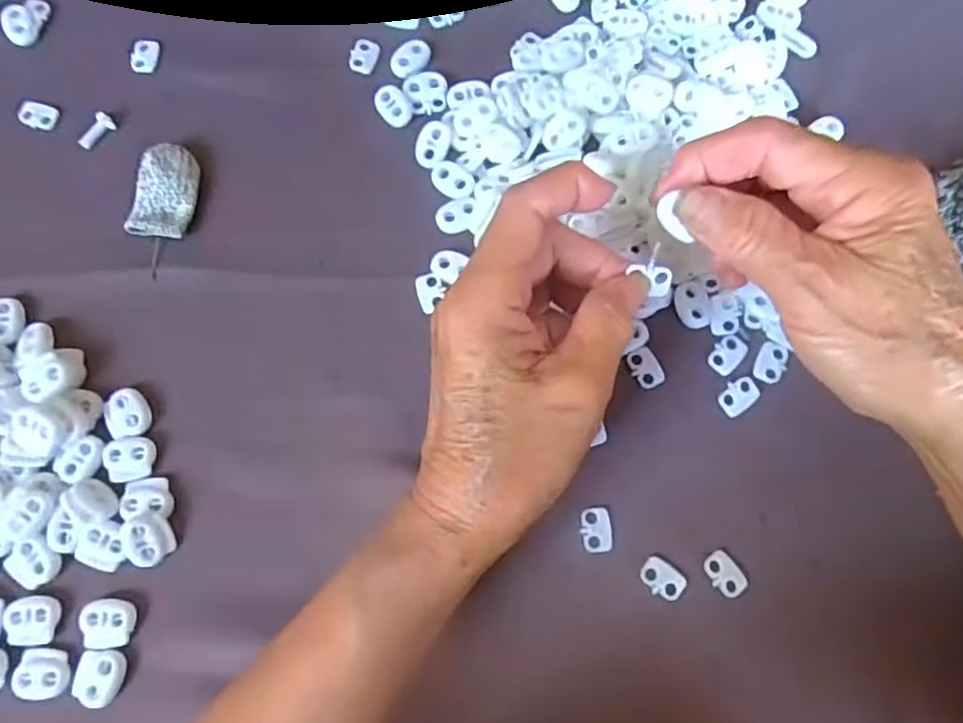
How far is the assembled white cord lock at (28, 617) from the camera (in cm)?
28.9
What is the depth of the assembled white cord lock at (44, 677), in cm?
28.0
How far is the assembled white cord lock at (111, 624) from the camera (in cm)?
28.7
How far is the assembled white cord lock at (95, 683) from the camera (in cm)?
28.1
